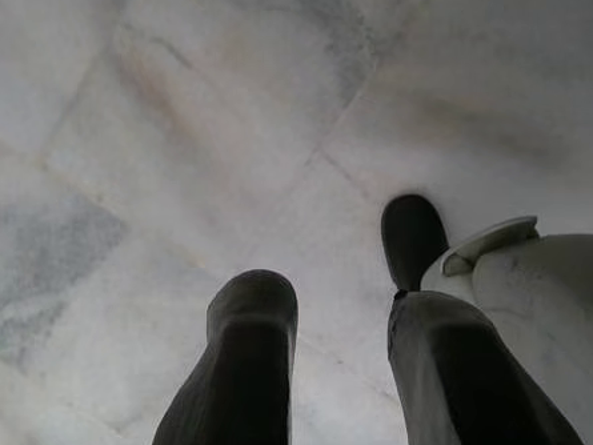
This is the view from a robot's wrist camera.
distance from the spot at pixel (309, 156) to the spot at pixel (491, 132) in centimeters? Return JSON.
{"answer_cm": 20.8}

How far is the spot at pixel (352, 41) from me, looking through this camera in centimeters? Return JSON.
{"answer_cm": 62.5}

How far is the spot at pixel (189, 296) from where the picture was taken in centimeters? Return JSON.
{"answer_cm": 67.3}

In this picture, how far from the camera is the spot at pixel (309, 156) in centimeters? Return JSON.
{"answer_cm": 64.4}

